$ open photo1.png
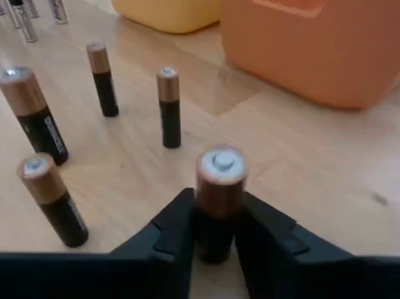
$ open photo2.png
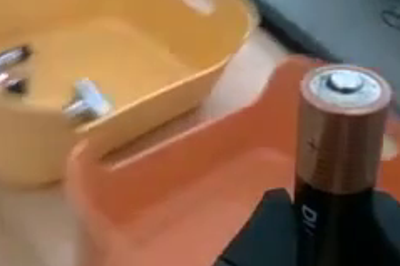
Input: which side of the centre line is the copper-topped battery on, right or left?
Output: right
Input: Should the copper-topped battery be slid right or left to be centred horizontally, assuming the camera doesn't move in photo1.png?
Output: right
